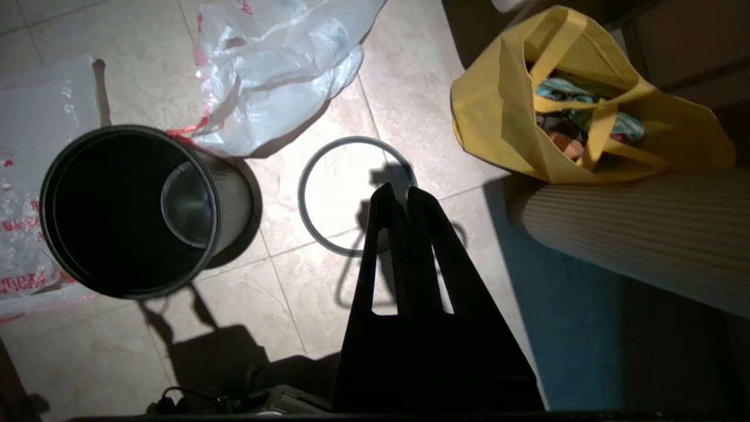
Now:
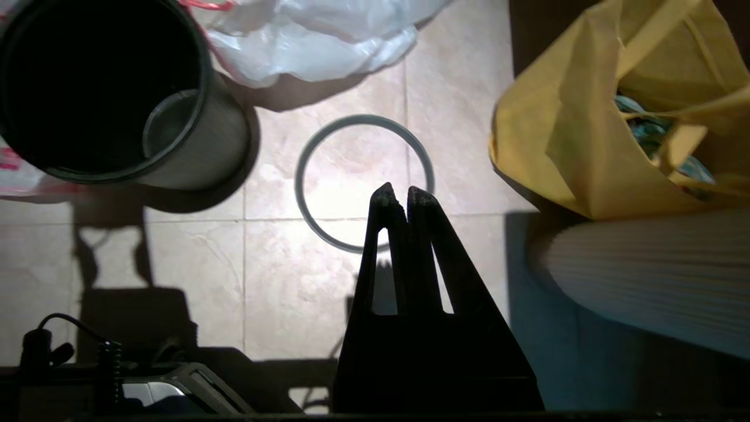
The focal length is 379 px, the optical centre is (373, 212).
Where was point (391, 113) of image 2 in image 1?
[361, 128]
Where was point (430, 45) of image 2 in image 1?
[377, 53]
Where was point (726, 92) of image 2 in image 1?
[626, 84]
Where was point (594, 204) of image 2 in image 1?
[550, 173]
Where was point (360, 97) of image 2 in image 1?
[331, 122]
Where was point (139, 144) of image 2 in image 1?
[162, 223]
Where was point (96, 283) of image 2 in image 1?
[174, 340]
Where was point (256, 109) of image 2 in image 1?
[246, 161]
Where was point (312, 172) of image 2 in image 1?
[310, 198]
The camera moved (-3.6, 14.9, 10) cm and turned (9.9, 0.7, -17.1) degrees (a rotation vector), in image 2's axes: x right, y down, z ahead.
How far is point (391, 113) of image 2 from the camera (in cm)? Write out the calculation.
In image 1: (361, 128)
Lens distortion: small
Corrected for the turn = (361, 128) rotated by (-9.9, -0.7, 17.1) degrees = (372, 193)
Parallax in y = 193 - 113 = 80 px
Pixels from centre = 193 - 212 = -19 px
Depth = (focal length * move down - pixels from centre * move ahead) / parallax = (379 * 14.9 - (-19) * 10) / 80 = (5647.1 - (-190)) / 80 = 5837.1 / 80 = 73.0 cm
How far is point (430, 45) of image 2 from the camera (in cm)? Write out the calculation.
In image 1: (377, 53)
Lens distortion: small
Corrected for the turn = (377, 53) rotated by (-9.9, -0.7, 17.1) degrees = (407, 132)
Parallax in y = 132 - 45 = 87 px
Pixels from centre = 132 - 212 = -80 px
Depth = (focal length * move down - pixels from centre * move ahead) / parallax = (379 * 14.9 - (-80) * 10) / 87 = (5647.1 - (-800)) / 87 = 6447.1 / 87 = 74.1 cm
